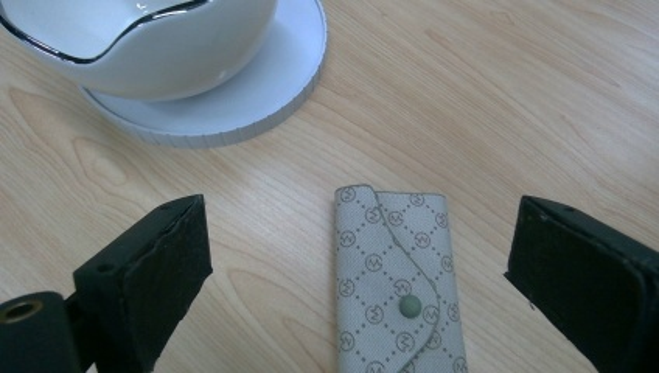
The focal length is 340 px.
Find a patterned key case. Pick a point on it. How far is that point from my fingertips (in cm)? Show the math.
Where the fingertips would meet: at (355, 205), depth ≈ 11.2 cm
Patterned key case: at (400, 286), depth ≈ 16.4 cm
Ahead = object depth − fingertip depth = 16.4 − 11.2 = 5.2 cm
Right of the fingertips ≈ 2.6 cm
Down from the fingertips ≈ 4.2 cm
Total distance = √(ahead² + right² + down²) = √(5.2² + 2.6² + 4.2²) = 7.2 cm
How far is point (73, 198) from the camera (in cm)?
19.1
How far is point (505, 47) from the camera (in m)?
0.261
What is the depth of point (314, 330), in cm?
17.7
